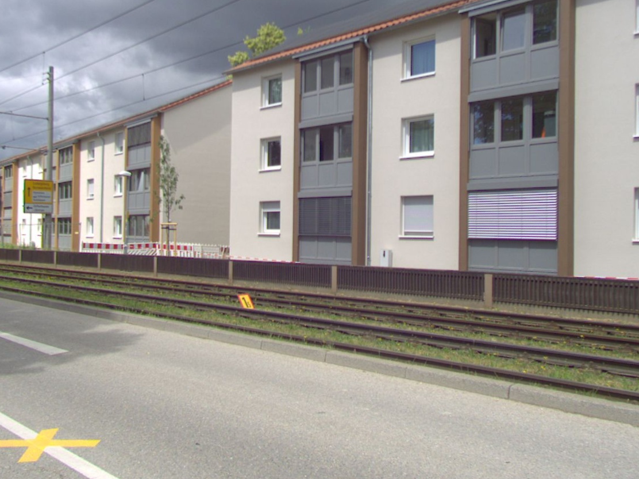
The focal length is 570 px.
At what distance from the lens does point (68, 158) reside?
41.0m

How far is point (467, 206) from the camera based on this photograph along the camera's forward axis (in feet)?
57.8

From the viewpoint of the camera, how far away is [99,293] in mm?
14203

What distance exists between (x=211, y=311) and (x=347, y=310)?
8.81 ft

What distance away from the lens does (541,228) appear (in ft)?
53.4

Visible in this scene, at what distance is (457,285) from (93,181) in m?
32.2

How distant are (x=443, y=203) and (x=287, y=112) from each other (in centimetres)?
793

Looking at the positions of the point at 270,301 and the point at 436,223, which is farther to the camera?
the point at 436,223

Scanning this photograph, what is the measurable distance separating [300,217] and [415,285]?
9808 millimetres

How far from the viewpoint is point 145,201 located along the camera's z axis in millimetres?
31918

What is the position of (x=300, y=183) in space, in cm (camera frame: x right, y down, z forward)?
(-75, -212, 2218)

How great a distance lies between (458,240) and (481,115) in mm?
3873

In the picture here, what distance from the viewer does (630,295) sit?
10243 mm

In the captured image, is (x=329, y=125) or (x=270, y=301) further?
(x=329, y=125)

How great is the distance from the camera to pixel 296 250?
2219 cm

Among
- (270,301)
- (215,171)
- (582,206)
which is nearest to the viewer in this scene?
(270,301)

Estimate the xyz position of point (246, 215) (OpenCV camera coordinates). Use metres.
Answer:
(-3.18, -1.02, 24.77)

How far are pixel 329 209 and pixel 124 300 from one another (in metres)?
11.6

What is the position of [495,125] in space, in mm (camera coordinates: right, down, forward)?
(5697, -3607, 18953)

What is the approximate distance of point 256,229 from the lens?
960 inches

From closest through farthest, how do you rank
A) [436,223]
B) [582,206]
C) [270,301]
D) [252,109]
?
[270,301] < [582,206] < [436,223] < [252,109]

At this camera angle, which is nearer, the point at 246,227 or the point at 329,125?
the point at 329,125

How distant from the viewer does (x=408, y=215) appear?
19738mm
